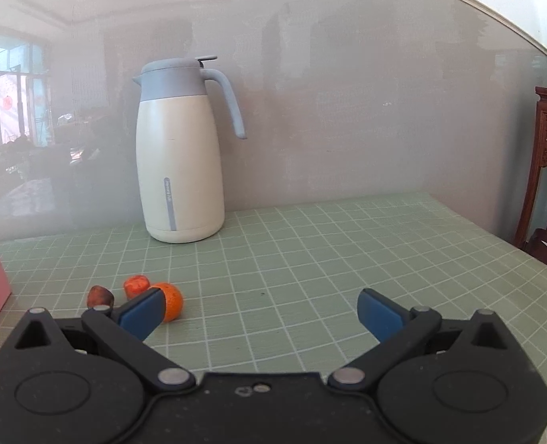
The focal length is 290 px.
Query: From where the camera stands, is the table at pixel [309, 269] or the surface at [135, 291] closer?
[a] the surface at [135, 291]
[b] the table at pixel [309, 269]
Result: [a]
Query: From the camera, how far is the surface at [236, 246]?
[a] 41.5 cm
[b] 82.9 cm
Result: [a]
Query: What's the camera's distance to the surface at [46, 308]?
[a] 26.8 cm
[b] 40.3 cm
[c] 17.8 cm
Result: [a]
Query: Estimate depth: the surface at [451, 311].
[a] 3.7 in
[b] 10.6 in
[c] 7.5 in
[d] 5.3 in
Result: [b]
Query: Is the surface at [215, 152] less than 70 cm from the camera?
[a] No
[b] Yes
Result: [b]
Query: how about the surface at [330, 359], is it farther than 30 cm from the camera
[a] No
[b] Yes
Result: [a]
